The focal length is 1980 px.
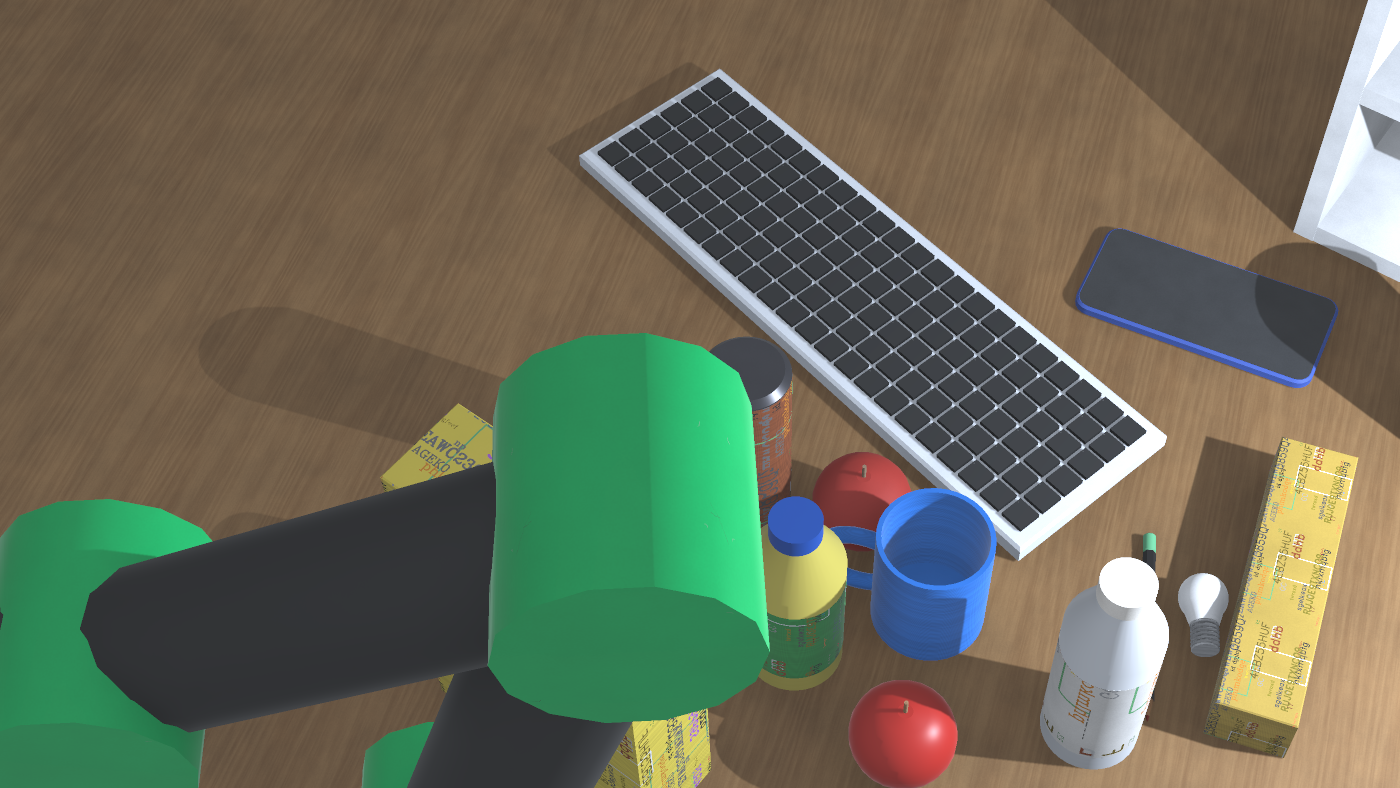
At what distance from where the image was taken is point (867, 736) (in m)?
1.08

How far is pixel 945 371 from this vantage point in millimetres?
1266

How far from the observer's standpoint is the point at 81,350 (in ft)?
4.33

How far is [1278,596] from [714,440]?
1.916 ft

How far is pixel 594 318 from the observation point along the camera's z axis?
132.2 cm

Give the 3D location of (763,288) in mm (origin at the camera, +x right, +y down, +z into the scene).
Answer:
(42, -70, 1315)

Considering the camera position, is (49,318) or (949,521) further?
(49,318)

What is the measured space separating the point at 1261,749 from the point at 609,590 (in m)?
0.63

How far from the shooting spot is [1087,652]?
1.03 m

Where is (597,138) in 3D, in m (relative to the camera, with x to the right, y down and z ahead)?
(-0.074, -0.184, 1.419)

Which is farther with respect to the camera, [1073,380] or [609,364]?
[1073,380]

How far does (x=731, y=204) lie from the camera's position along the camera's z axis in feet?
4.45

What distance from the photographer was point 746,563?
647mm

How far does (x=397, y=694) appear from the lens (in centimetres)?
116.0

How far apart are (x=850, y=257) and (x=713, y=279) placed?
0.306 feet

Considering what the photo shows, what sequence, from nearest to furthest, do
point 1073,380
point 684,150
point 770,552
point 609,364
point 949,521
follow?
point 609,364 < point 770,552 < point 949,521 < point 1073,380 < point 684,150

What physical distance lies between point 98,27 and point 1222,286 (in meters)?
0.85
